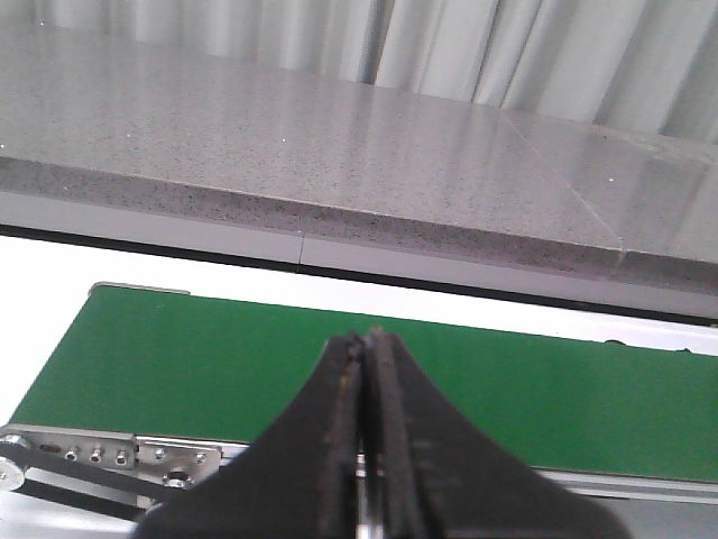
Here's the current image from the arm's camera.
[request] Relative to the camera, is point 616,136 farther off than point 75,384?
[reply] Yes
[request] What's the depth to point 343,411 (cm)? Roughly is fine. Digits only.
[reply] 8
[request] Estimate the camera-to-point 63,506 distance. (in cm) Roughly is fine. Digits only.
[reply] 36
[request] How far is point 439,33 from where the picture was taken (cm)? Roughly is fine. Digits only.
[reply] 116
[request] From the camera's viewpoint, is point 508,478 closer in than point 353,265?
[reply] Yes
